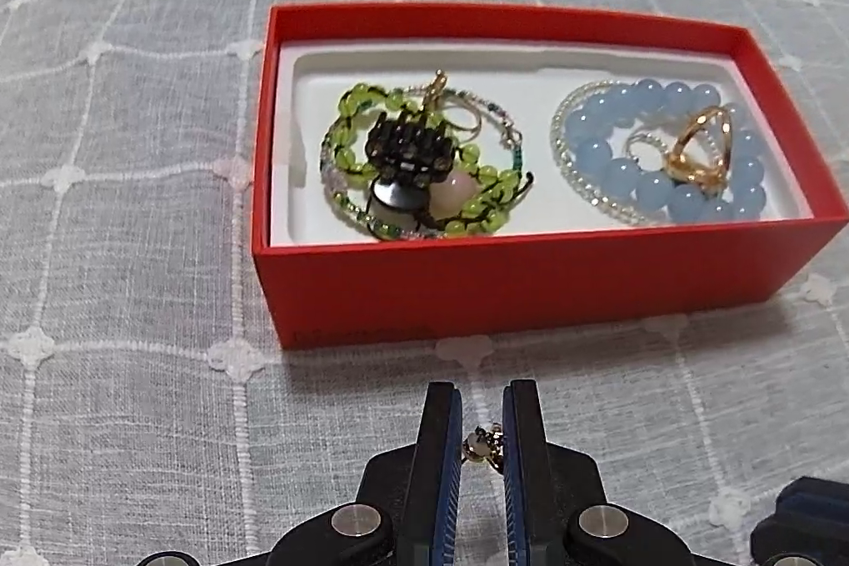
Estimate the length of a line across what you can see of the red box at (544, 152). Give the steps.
True span ≈ 10.7 cm
Endpoints: (534, 7), (558, 326)
Span in the image = sqrt((558 - 534)^2 + (326 - 7)^2) = 320 px
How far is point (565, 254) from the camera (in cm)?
15.4
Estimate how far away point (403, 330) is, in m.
0.178
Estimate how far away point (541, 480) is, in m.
0.087
